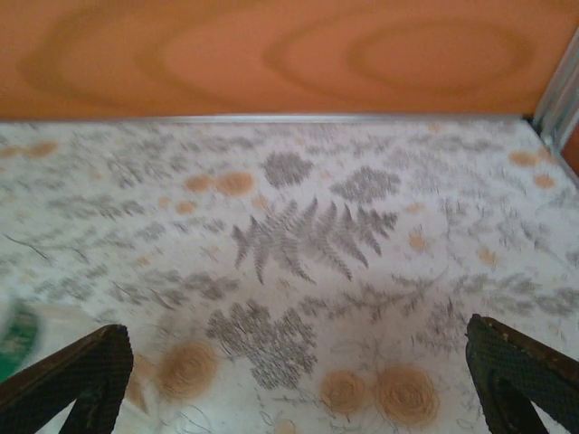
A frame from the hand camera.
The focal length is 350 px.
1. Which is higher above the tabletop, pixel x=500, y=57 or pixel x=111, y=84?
pixel x=500, y=57
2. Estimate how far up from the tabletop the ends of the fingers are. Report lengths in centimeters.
around 15.0 cm
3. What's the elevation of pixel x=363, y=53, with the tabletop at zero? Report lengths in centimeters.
around 6.7 cm
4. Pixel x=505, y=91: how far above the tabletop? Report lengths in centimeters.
around 1.8 cm
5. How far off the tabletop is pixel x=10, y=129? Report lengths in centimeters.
around 0.0 cm
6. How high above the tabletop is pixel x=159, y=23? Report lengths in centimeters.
around 10.6 cm
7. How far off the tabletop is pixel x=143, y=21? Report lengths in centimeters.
around 10.9 cm
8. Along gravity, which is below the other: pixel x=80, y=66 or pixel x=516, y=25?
pixel x=80, y=66
